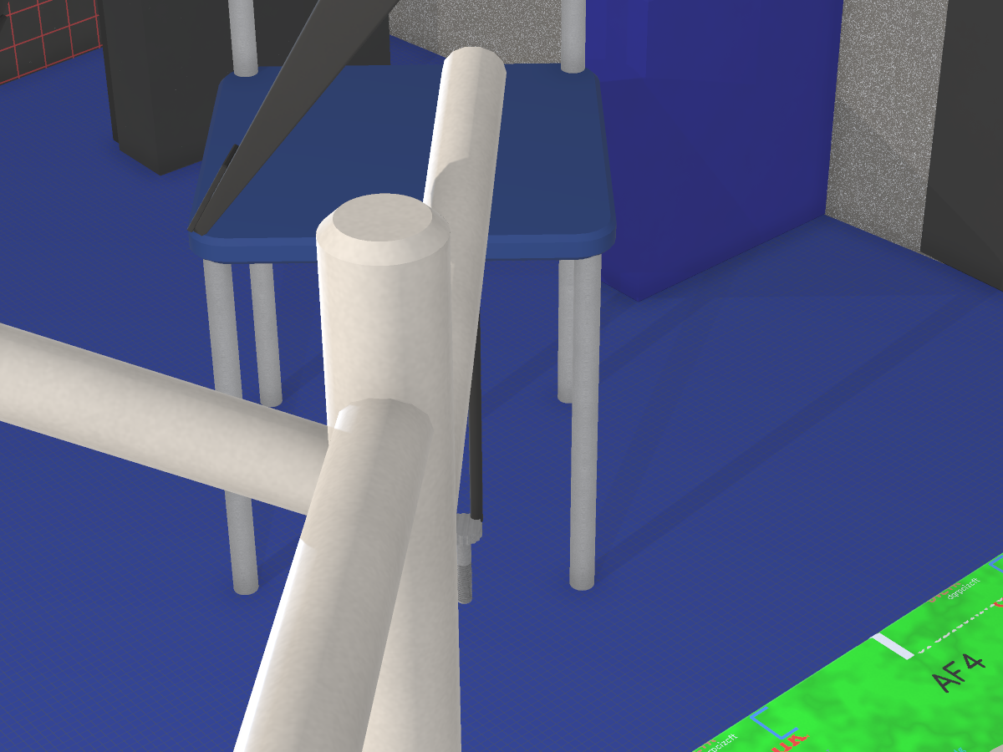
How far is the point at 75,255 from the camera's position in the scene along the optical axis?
10.144 ft

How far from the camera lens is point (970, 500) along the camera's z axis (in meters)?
2.58

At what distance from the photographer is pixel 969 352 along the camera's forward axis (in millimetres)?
2862

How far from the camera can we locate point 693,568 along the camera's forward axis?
8.135 ft

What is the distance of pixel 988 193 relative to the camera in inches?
115.77

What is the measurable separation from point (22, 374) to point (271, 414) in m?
0.03

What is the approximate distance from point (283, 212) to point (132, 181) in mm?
1099

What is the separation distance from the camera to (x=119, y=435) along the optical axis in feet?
0.86

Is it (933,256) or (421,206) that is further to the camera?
(933,256)

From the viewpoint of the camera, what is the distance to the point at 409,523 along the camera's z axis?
0.24 m

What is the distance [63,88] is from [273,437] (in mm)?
3394

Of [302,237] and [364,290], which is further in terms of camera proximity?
[302,237]

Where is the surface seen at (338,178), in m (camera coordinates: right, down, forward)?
(-0.172, -0.209, 2.301)

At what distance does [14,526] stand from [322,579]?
94.70 inches

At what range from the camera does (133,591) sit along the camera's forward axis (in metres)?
2.45

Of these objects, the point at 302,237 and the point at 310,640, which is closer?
the point at 310,640

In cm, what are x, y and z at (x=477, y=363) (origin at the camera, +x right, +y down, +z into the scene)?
(-0.4, -0.2, 38.7)

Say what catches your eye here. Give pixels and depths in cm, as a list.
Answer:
- bolt [465,539]: 40.2 cm
